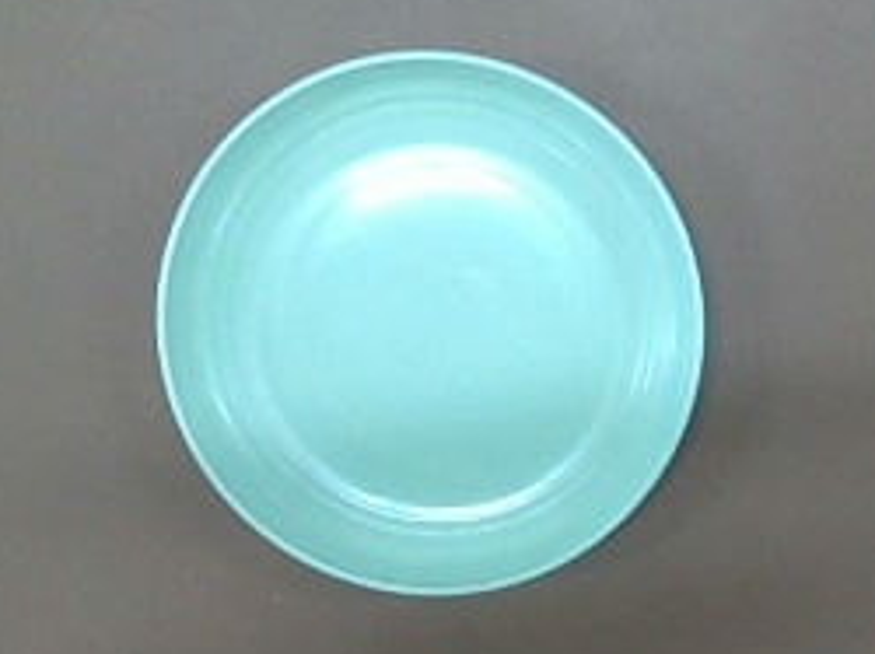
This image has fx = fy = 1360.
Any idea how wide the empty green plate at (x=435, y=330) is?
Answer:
19.9 centimeters.
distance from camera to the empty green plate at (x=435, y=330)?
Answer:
50.8 centimeters.
